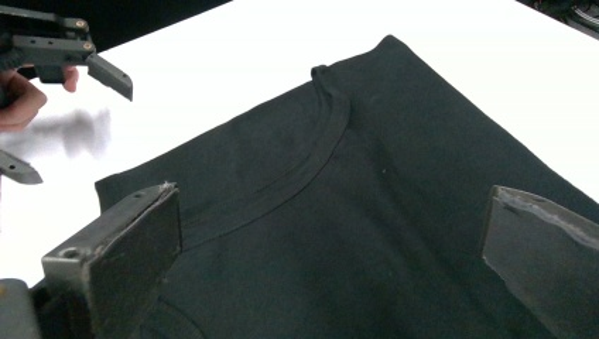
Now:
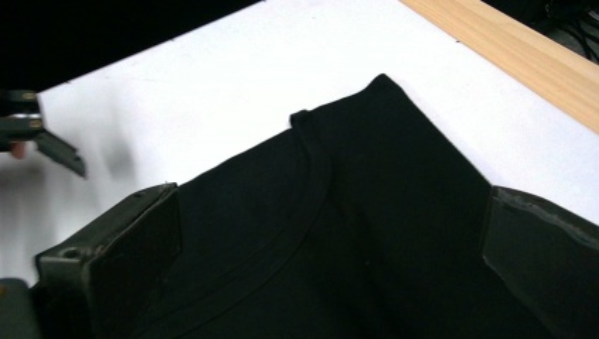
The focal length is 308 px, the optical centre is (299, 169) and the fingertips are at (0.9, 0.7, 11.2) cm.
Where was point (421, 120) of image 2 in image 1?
[427, 71]
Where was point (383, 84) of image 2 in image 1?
[391, 42]
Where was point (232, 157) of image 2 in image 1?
[262, 103]
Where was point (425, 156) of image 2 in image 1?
[431, 96]
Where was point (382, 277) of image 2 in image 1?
[397, 183]
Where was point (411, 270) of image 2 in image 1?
[422, 178]
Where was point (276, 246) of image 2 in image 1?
[304, 166]
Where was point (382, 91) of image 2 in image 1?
[390, 48]
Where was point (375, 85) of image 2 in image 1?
[384, 44]
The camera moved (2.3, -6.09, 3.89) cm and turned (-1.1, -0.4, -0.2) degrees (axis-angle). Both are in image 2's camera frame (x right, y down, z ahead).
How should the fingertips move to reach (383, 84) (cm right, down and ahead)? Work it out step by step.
In image 1: (391, 42)
Lens distortion: small
Without the rotation = (391, 42) rotated by (1.1, 0.4, 0.2) degrees = (395, 35)
Disparity in y = 35 − 84 = -49 px
Pixels from centre = 35 − 169 = -134 px
Depth = (focal length × move down − pixels from centre × move ahead) ÷ disparity = (308 × (-6.09) − (-134) × 3.89) ÷ (-49) = (-1875.72 − (-521.26)) ÷ (-49) = -1354.46 ÷ (-49) = 27.6 cm
Right of the camera = (x − centre x) × depth ÷ focal length = (383 − 299) × 27.6 ÷ 308 = 7.5 cm
Down from the camera = (y − centre y) × depth ÷ focal length = (84 − 169) × 27.6 ÷ 308 = -7.6 cm
From the fingertips = (right, down, depth) − fingertips = (7.5, -7.6, 27.6) − (0.9, 0.7, 11.2) = (6.6, -8.3, 16.4) cm
Between the fingers? no
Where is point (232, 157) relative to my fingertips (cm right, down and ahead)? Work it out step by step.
In image 1: (262, 103)
Lens distortion: small
Without the rotation = (262, 103) rotated by (1.1, 0.4, 0.2) degrees = (264, 97)
Disparity in y = 97 − 157 = -60 px
Pixels from centre = 97 − 169 = -72 px
Depth = (focal length × move down − pixels from centre × move ahead) ÷ disparity = (308 × (-6.09) − (-72) × 3.89) ÷ (-60) = (-1875.72 − (-280.08)) ÷ (-60) = -1595.64 ÷ (-60) = 26.6 cm
Right of the camera = (x − centre x) × depth ÷ focal length = (232 − 299) × 26.6 ÷ 308 = -5.8 cm
Down from the camera = (y − centre y) × depth ÷ focal length = (157 − 169) × 26.6 ÷ 308 = -1.0 cm
From the fingertips = (right, down, depth) − fingertips = (-5.8, -1.0, 26.6) − (0.9, 0.7, 11.2) = (-6.7, -1.7, 15.4) cm
Between the fingers? no
